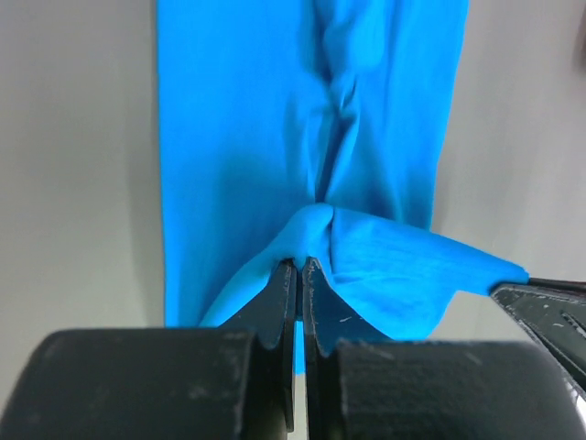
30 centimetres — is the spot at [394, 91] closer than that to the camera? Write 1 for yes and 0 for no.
1

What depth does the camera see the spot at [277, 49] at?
20.0 centimetres.

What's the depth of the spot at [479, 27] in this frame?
28.7 centimetres.

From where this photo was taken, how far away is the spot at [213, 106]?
19.3 centimetres.

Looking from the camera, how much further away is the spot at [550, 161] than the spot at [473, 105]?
9.1 centimetres.

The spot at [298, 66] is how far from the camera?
20.7 centimetres.

